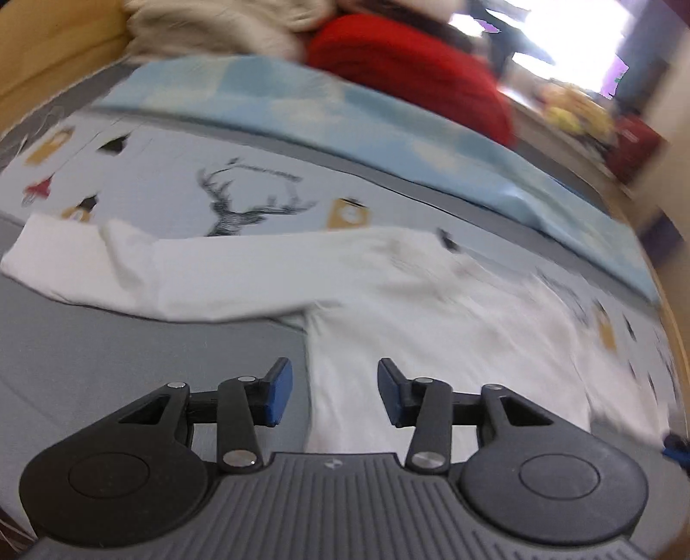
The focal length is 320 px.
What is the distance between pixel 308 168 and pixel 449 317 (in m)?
0.320

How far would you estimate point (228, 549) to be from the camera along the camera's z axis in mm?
36

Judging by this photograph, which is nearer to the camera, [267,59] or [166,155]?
[166,155]

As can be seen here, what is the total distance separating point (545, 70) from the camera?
1.290m

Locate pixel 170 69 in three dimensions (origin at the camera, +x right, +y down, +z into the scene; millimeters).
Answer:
(-407, -536, 571)

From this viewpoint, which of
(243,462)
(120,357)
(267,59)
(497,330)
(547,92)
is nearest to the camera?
(243,462)

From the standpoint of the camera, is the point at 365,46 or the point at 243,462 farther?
the point at 365,46

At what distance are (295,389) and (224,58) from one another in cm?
72.9

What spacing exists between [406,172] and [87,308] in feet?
1.873

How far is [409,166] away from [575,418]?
54.4 cm

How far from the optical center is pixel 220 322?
0.313 m

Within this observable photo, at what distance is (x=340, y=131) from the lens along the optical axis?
585 mm

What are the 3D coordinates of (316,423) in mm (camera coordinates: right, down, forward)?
(-18, 126, 280)

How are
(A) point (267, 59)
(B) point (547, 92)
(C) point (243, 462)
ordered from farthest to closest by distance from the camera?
(B) point (547, 92) > (A) point (267, 59) > (C) point (243, 462)

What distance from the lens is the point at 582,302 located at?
529 mm

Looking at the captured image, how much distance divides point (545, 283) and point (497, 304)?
0.566 feet

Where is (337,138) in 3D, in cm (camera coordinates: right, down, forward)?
(0.1, -28.7, 57.3)

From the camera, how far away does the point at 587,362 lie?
0.430m

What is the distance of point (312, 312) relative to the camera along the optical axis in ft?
1.147

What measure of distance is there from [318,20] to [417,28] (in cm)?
25.1

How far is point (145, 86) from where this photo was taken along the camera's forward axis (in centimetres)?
53.7

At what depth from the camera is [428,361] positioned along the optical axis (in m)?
0.348
